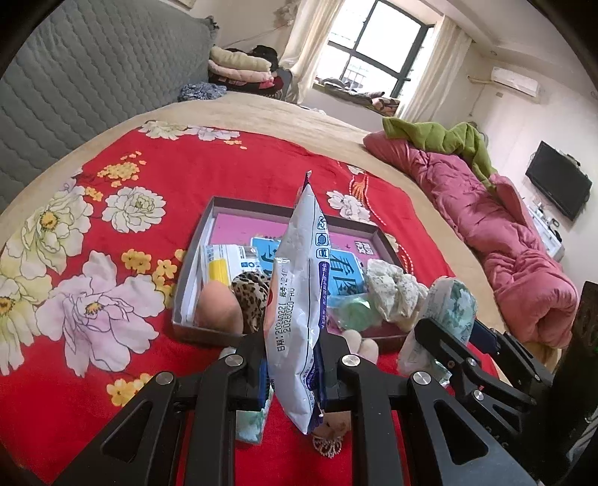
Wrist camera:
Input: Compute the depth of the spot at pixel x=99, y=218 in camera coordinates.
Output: approximately 0.238m
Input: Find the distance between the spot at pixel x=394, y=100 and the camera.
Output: approximately 2.322m
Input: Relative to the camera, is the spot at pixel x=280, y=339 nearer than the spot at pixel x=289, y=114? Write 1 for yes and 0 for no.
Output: 1
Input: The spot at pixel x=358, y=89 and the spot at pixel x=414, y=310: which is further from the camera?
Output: the spot at pixel x=358, y=89
